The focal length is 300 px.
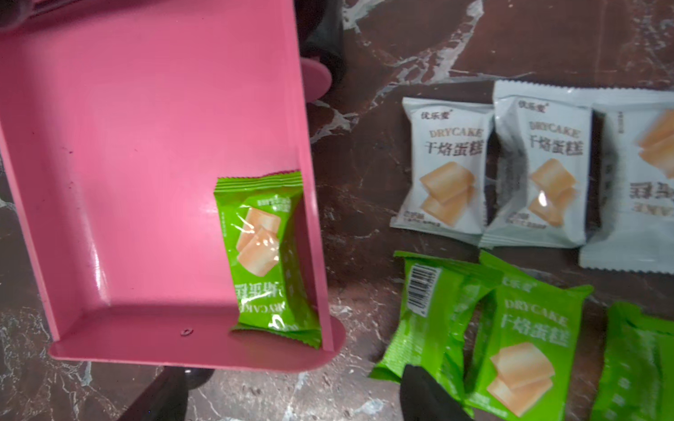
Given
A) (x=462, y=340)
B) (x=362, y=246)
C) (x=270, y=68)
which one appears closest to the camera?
(x=270, y=68)

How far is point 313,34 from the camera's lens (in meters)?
0.15

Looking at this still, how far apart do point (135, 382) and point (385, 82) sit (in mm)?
273

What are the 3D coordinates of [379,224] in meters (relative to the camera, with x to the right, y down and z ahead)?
(0.026, 0.008, 0.200)

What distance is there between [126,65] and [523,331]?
25.0cm

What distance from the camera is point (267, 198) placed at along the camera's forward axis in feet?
0.48

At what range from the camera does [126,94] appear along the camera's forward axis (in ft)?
0.52

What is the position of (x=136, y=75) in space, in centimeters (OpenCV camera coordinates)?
(-11.3, -7.1, 15.5)

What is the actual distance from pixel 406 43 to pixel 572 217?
0.14 metres

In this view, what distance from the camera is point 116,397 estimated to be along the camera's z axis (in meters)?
0.21

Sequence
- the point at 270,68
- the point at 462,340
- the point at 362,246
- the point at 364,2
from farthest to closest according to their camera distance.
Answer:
the point at 364,2, the point at 362,246, the point at 462,340, the point at 270,68

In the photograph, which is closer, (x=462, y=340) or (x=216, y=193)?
(x=216, y=193)

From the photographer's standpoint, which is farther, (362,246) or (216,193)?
(362,246)

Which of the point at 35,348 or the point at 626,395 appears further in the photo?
the point at 35,348

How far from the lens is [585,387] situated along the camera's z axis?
17.7 cm

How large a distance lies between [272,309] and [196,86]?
0.12m

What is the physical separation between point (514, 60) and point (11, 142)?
29.6 cm

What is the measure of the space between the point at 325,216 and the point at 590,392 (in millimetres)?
162

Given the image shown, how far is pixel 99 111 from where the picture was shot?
16.1 cm

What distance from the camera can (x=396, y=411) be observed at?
0.610 ft

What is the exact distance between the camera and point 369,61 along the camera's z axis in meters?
0.21

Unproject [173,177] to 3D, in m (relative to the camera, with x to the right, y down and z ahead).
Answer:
(-0.096, -0.018, 0.165)

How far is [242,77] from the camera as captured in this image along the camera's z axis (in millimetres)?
150
